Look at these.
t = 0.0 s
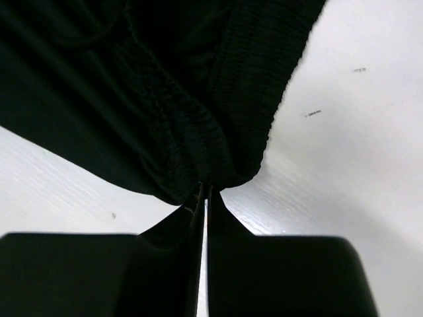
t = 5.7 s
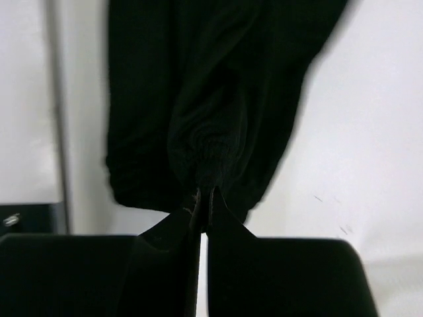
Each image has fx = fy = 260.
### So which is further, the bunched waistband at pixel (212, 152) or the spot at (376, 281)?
The spot at (376, 281) is more distant.

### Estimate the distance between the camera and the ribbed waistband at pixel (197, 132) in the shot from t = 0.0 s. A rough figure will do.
I'd say 0.16m.

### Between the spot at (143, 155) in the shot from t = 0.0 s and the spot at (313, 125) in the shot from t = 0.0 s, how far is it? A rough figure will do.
I get 0.11m.

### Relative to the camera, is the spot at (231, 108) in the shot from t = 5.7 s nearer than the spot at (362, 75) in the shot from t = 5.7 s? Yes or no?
yes

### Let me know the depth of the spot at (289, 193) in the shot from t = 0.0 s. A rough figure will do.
Estimated at 0.18m.

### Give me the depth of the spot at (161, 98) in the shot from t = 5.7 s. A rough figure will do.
The spot at (161, 98) in the shot from t = 5.7 s sits about 0.28m away.

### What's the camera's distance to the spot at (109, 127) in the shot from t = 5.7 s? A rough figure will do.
Approximately 0.29m.

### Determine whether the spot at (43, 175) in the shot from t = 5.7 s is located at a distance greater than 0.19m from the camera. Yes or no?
yes

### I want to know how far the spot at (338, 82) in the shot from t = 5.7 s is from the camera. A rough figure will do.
Approximately 0.35m.

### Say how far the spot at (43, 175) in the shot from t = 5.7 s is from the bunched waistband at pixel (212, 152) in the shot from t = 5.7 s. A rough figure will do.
Around 0.22m.

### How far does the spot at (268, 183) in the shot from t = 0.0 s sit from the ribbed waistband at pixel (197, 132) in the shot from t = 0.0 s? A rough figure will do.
I'd say 0.06m.

